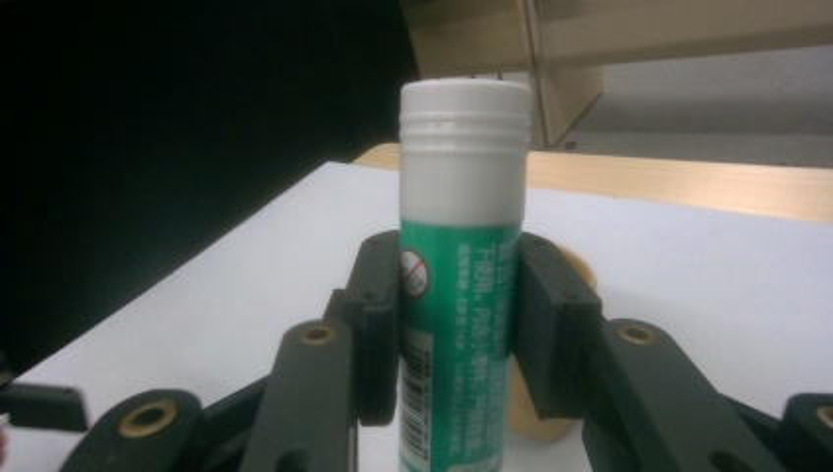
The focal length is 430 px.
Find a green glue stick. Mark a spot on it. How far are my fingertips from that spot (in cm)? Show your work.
Where the fingertips would meet: at (449, 261), depth ≈ 11.2 cm
Green glue stick: at (464, 118), depth ≈ 7.2 cm
Ahead = object depth − fingertip depth = 7.2 − 11.2 = -4.0 cm
Right of the fingertips ≈ -0.1 cm
Down from the fingertips ≈ -2.6 cm
Straight-line distance = √(ahead² + right² + down²) = √((-4.0)² + (-0.1)² + (-2.6)²) = 4.8 cm
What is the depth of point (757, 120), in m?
1.537
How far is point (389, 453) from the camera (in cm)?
23.2
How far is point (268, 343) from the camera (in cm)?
33.5
